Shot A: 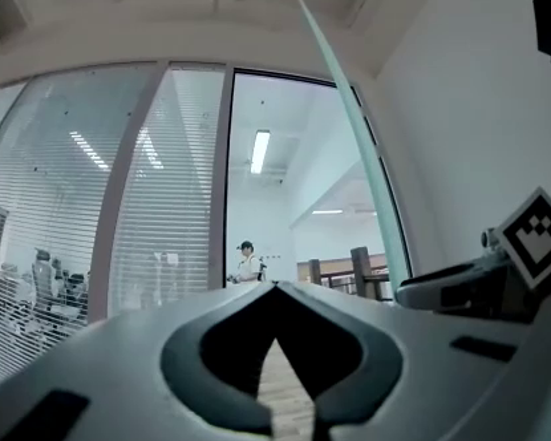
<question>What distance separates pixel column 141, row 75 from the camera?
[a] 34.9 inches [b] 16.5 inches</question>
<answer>a</answer>
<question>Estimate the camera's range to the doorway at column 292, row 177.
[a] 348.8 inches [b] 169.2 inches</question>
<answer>b</answer>
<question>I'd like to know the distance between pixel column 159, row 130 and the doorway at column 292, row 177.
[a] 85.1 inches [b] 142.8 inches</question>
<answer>b</answer>
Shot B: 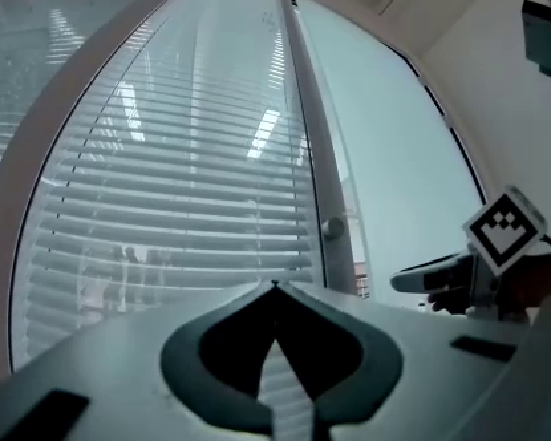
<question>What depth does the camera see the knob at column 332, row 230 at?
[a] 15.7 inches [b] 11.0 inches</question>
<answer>b</answer>
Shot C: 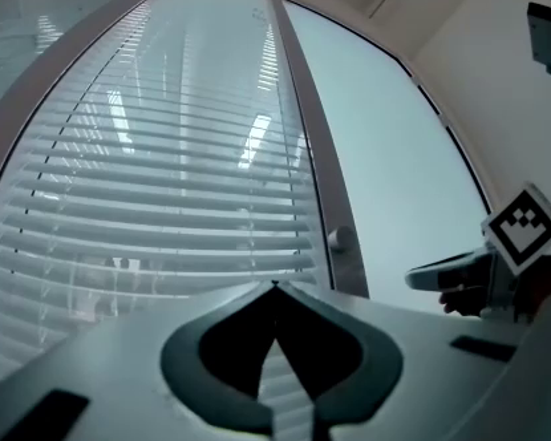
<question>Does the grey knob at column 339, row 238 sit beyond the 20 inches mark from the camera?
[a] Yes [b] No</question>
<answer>b</answer>
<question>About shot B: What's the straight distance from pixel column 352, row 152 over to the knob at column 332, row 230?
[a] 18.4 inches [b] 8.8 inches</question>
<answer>b</answer>
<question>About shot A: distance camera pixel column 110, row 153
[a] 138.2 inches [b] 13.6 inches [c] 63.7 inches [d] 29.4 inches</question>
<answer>d</answer>
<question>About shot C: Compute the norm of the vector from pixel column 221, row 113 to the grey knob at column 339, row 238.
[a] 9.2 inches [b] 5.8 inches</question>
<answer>a</answer>
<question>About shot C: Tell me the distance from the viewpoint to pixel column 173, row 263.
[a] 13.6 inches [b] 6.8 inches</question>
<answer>b</answer>
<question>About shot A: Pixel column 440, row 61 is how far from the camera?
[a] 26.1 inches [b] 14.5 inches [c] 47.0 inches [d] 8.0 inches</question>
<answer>a</answer>
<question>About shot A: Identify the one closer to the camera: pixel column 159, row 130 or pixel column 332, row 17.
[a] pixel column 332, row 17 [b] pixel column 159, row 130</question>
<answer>b</answer>
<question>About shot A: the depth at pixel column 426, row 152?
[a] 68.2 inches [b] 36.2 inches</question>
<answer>b</answer>
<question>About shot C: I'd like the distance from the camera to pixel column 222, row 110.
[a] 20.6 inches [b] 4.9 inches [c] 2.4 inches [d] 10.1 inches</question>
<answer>d</answer>
